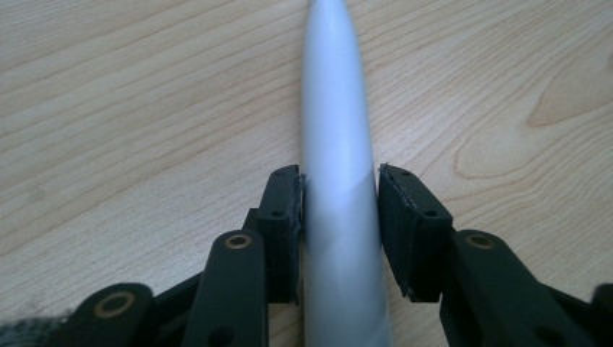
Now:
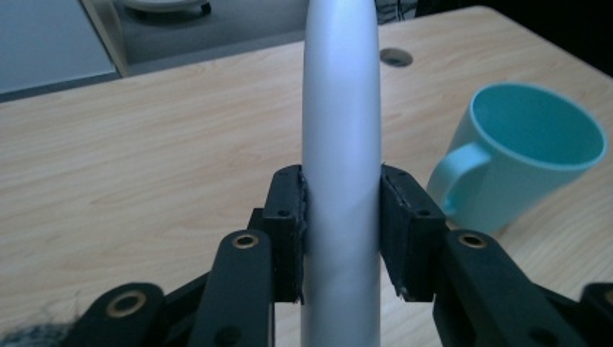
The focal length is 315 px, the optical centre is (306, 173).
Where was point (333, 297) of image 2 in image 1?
moved
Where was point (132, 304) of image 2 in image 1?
on the gripper
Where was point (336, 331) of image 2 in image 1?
moved
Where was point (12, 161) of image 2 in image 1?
out of view
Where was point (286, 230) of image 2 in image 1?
on the gripper
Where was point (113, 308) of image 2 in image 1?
on the gripper
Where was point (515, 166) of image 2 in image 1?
out of view
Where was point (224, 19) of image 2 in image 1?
out of view
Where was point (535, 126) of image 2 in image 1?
out of view
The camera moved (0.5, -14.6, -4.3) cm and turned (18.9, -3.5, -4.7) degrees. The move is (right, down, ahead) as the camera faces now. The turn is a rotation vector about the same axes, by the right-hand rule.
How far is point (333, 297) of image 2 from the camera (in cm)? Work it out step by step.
Match in image 1: it moved, so can't triangulate
Depth ≈ 8.7 cm
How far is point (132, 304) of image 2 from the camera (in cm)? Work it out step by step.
Match in image 1: it moves with the camera, so can't triangulate
Depth ≈ 5.7 cm
